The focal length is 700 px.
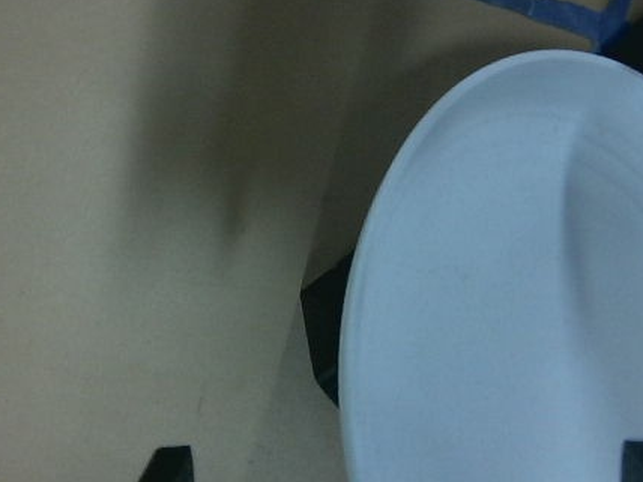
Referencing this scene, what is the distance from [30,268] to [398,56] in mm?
151

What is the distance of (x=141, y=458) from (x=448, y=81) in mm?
183

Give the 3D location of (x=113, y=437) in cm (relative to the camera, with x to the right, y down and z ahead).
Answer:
(-7.8, 7.4, 26.9)

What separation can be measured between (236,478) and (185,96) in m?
0.15

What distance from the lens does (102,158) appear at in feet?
0.80

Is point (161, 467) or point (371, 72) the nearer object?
point (161, 467)

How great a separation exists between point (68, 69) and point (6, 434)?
0.14 metres

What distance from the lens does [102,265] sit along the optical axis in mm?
253

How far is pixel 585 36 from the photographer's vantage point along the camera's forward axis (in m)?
0.25

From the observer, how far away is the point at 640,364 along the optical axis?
248mm

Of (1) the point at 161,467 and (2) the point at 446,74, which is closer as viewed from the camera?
(1) the point at 161,467

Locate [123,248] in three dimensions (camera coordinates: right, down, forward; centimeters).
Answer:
(-7.1, 0.3, 25.3)

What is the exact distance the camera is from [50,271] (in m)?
0.25

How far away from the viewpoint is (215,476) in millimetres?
277

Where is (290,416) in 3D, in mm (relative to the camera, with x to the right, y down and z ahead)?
(-12, 68, 274)

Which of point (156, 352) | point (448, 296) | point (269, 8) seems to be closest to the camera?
point (448, 296)

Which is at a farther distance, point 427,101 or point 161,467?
point 427,101

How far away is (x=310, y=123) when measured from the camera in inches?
9.79

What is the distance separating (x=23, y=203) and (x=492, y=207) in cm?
16.0

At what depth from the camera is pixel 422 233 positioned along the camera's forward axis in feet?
0.67

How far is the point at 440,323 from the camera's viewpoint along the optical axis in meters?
0.21

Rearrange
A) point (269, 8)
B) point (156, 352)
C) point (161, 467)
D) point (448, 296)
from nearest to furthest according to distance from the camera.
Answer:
point (161, 467), point (448, 296), point (269, 8), point (156, 352)

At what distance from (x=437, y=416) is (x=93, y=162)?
144mm
